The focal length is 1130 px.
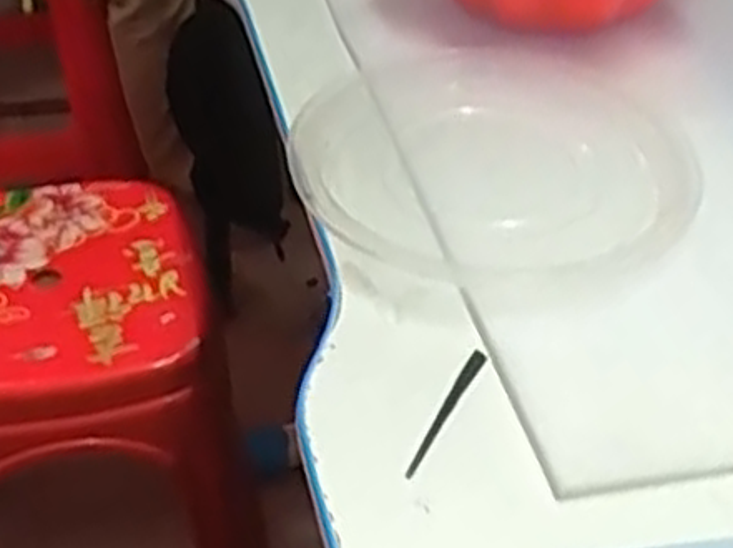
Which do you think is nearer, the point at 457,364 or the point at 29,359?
the point at 457,364

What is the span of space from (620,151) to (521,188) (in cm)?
6.3

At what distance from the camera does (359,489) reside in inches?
20.56

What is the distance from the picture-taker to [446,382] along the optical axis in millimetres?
569

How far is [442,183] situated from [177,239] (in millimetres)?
365

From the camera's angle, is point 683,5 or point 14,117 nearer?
point 683,5

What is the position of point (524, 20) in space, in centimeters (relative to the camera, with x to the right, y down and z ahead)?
(10.4, -16.8, 76.8)

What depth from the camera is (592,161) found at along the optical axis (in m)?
0.669

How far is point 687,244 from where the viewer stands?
0.637m

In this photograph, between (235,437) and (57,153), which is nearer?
(235,437)

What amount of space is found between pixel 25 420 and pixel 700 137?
0.532 m

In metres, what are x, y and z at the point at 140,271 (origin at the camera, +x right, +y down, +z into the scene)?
(-0.192, -0.002, 0.947)

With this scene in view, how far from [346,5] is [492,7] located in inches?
4.73

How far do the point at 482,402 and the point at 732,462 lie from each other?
0.387 ft

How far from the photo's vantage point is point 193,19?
4.356 feet

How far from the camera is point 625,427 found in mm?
553

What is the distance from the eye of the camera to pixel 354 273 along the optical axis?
0.630 meters

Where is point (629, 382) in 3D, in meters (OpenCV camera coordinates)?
(0.130, 0.054, 0.572)

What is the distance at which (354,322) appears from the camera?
1.969ft

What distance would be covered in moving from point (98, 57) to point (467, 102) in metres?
0.855

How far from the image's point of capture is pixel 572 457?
1.768 feet

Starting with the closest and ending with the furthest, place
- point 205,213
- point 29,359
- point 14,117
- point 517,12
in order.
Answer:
point 517,12
point 29,359
point 205,213
point 14,117

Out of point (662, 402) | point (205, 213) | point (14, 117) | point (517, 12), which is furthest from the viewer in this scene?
point (14, 117)
